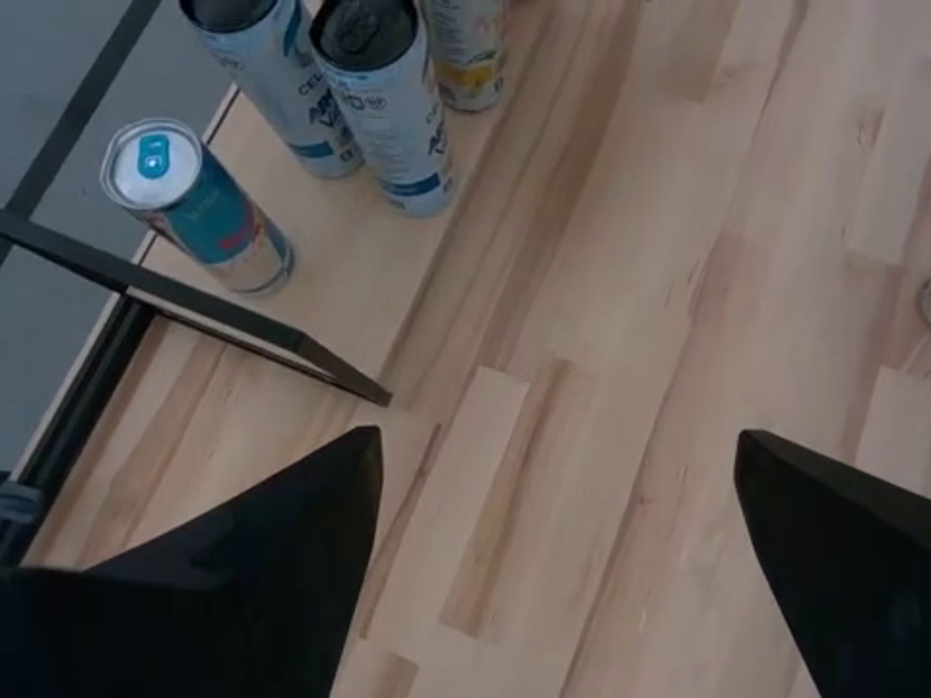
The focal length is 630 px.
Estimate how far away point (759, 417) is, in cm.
44.8
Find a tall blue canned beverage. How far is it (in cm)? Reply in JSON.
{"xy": [369, 37], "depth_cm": 30.0}
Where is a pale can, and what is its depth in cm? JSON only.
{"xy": [481, 70], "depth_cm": 42.7}
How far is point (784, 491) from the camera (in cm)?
9.2
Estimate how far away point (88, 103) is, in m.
1.561
